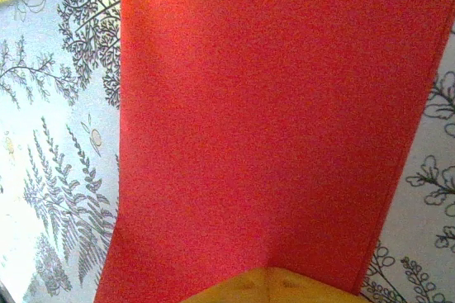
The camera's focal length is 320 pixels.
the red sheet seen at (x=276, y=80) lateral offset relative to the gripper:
right: 0.1 centimetres
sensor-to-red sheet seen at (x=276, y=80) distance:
7.5 centimetres
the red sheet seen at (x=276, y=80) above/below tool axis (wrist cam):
up: 5.7 centimetres
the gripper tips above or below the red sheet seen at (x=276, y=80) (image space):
below
